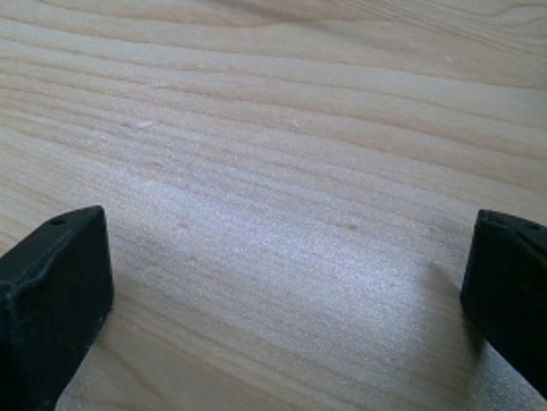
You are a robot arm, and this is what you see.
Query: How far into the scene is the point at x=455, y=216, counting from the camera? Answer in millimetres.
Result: around 113 mm
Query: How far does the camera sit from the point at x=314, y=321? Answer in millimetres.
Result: around 99 mm
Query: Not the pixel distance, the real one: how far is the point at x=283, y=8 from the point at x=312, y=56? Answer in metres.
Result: around 0.023 m
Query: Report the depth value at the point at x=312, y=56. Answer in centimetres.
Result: around 13.7 cm
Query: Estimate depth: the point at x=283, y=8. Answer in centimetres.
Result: around 14.7 cm
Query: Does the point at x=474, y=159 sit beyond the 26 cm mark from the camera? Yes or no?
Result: no
